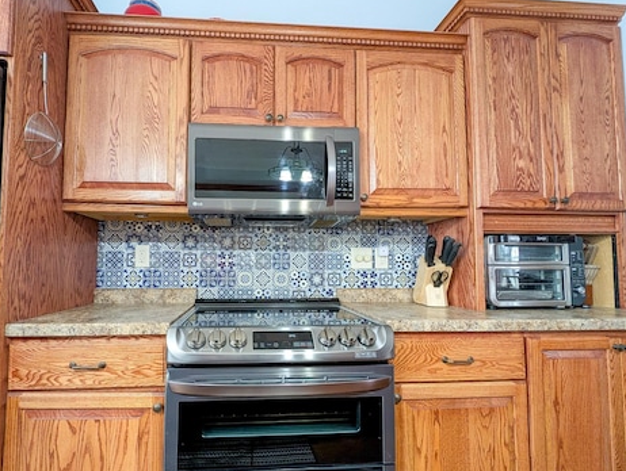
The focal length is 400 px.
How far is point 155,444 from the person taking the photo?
3.94 feet

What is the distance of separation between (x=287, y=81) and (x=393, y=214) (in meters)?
0.76

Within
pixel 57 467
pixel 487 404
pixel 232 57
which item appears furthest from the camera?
pixel 232 57

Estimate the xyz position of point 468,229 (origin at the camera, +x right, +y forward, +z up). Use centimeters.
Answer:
(69, 189, 2)

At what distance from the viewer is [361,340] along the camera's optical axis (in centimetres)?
134

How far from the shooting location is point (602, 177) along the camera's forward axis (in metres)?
1.95

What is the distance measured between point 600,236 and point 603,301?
12.1 inches

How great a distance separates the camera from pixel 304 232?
6.76ft

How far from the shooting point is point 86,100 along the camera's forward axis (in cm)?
160

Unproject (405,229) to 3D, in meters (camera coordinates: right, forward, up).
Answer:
(0.48, 2.17, 0.03)

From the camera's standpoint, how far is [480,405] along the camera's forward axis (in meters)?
1.45

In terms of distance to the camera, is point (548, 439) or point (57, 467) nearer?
point (57, 467)

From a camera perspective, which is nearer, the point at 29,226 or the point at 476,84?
the point at 29,226

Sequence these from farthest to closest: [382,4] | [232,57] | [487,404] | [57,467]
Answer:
[382,4], [232,57], [487,404], [57,467]

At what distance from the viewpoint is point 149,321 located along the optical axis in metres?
1.27

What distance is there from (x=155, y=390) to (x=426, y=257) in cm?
137

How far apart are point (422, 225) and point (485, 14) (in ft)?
3.27

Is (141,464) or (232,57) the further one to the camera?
(232,57)

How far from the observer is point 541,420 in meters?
1.47

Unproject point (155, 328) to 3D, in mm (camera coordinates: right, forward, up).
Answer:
(-519, 1242, -304)

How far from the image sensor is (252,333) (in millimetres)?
1274

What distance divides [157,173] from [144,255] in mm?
476

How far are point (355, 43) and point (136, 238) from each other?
4.54 feet
